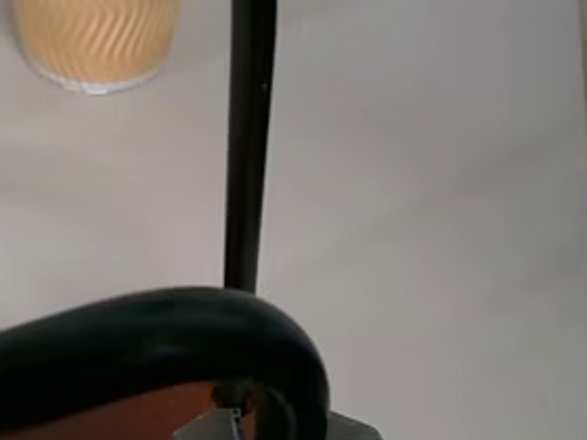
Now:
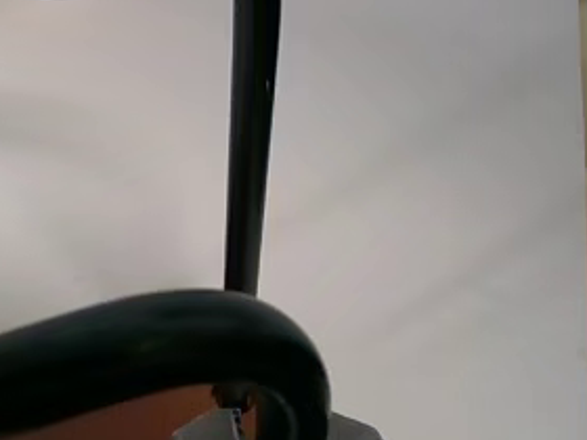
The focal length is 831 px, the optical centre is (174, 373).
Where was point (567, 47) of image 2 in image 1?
[574, 142]
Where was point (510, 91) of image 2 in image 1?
[523, 183]
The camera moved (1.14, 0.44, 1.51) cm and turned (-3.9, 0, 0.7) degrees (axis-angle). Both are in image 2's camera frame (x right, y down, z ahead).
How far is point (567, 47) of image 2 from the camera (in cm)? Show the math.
Same point in image 1: (574, 142)
Lens distortion: too large to triangulate
Estimated depth: about 27.2 cm
